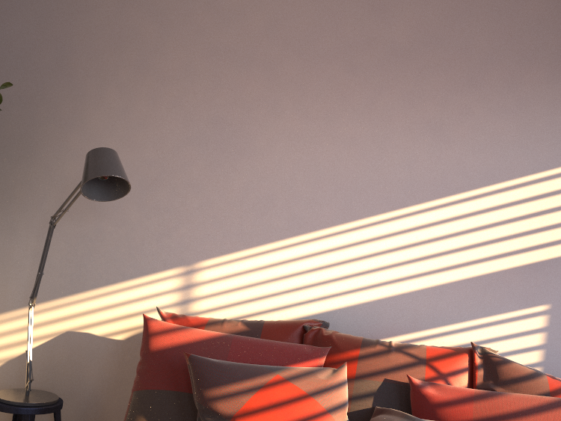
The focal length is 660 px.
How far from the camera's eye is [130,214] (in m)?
3.21

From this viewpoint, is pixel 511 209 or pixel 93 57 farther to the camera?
pixel 93 57

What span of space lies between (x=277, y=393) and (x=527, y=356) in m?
1.13

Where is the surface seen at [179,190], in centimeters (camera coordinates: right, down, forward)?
(-48, -10, 316)

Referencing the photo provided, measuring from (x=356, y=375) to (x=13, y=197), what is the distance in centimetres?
202

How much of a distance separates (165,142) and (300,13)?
0.87 meters

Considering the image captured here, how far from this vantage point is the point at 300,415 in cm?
216

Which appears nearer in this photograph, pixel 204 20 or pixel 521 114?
pixel 521 114

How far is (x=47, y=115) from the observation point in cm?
339

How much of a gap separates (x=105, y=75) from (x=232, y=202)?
3.09 feet

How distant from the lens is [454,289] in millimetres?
2794

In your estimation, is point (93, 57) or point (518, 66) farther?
point (93, 57)

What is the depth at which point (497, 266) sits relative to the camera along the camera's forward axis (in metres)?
2.76

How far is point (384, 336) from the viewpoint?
2.85 metres

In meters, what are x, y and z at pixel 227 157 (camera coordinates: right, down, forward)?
(-0.25, -0.25, 3.12)

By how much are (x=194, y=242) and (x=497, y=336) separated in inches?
55.5

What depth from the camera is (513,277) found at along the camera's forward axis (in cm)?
274

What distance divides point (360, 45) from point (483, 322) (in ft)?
4.34

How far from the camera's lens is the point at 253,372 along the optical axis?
2.28 m

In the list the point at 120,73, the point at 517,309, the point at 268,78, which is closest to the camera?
the point at 517,309

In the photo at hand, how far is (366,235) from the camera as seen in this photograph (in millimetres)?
2912

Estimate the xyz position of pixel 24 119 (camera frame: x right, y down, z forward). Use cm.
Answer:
(-132, -47, 343)

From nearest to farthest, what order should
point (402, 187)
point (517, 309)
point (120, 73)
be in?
point (517, 309), point (402, 187), point (120, 73)
